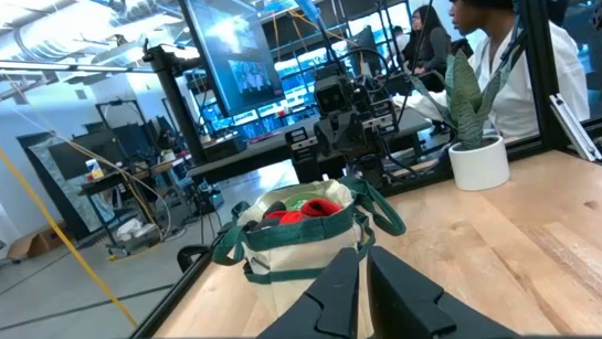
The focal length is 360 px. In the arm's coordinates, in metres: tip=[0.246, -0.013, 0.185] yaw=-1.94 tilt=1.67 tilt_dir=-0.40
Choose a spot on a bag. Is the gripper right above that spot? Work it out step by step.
Bag: pixel (288, 252)
Going straight down, the gripper lands: below the image
Offset right in the image ≈ -0.066 m
Offset up in the image ≈ 0.195 m
Image right, in the arm's axes = (cos(yaw), sin(yaw)) = (cos(-1.94), sin(-1.94)) = (-0.361, -0.933)
Image up, in the arm's axes = (-sin(yaw), cos(yaw)) = (0.933, -0.361)
Move = offset right × image right + offset up × image up = -0.066 × (-0.361, -0.933) + 0.195 × (0.933, -0.361) = (0.206, -0.009) m
New position = tip + move = (0.246, -0.013) + (0.206, -0.009) = (0.452, -0.022) m
Length of the move = √(0.206² + (-0.009)²) = 0.206 m
Lined up (within 0.02 m)? 0.206 ≥ 0.02, so no
